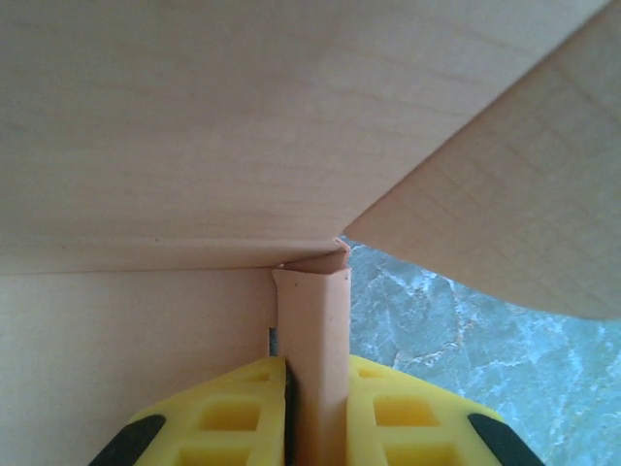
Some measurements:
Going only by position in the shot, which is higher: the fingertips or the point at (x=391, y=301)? the point at (x=391, y=301)
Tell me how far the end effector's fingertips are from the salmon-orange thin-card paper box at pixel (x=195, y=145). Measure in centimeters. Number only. 6.9
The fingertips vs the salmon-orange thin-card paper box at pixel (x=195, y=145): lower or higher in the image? lower
